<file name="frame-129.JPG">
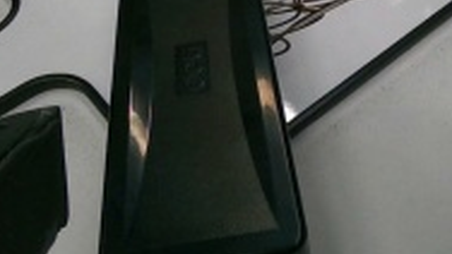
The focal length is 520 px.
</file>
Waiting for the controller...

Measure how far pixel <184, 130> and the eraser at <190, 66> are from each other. about 24 mm
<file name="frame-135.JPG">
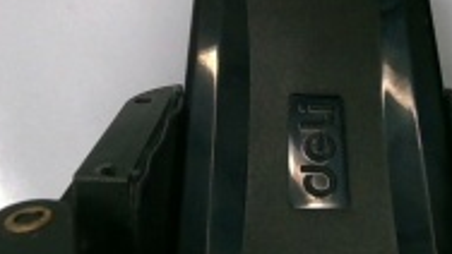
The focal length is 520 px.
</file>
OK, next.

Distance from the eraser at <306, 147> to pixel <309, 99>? about 8 mm
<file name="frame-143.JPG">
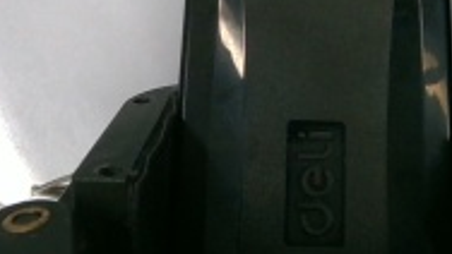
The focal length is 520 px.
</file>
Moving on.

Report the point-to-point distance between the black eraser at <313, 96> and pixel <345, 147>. about 9 mm
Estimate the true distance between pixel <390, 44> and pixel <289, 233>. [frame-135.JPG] about 35 mm
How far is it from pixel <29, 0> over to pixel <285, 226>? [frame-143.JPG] about 89 mm
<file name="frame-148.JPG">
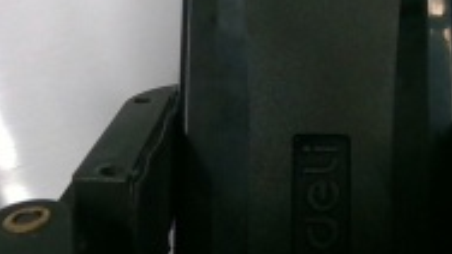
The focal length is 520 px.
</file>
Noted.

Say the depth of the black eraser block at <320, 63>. about 77 mm
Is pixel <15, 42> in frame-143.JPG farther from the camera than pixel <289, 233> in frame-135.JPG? yes
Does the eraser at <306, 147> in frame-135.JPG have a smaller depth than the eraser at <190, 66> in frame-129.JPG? yes
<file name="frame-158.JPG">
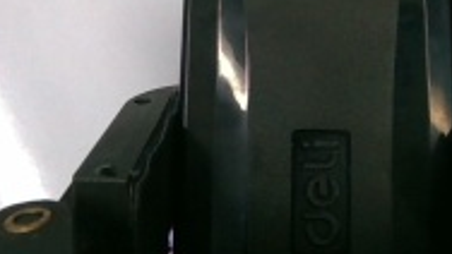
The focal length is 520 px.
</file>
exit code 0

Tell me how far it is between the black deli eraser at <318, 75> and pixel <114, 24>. about 106 mm
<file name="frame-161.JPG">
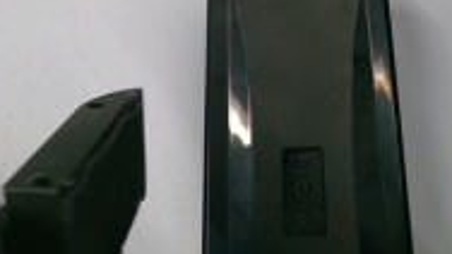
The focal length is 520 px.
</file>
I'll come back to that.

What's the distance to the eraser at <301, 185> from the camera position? about 126 mm
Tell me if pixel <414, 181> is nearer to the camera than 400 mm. yes
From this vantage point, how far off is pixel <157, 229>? about 158 mm
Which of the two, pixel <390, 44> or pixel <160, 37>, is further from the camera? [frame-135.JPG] pixel <160, 37>
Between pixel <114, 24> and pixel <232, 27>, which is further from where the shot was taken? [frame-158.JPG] pixel <114, 24>
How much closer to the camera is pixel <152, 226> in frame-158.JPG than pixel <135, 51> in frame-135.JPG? 67 mm
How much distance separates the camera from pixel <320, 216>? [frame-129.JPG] about 158 mm
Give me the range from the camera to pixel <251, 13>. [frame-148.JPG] about 79 mm
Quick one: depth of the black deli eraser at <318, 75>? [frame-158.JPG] about 78 mm
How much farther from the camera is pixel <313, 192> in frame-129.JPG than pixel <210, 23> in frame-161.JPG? 23 mm
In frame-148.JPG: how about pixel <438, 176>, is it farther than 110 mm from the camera no
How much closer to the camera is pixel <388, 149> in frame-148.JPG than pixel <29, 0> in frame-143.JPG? 53 mm
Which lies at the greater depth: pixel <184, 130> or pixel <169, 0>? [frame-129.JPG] pixel <169, 0>
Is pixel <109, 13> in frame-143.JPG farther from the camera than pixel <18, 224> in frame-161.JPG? yes
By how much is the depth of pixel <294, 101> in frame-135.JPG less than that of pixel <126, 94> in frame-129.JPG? 74 mm
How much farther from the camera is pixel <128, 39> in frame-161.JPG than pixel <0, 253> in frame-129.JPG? 102 mm
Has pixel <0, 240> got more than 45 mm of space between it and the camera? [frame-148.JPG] yes
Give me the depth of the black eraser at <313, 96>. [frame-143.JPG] about 79 mm
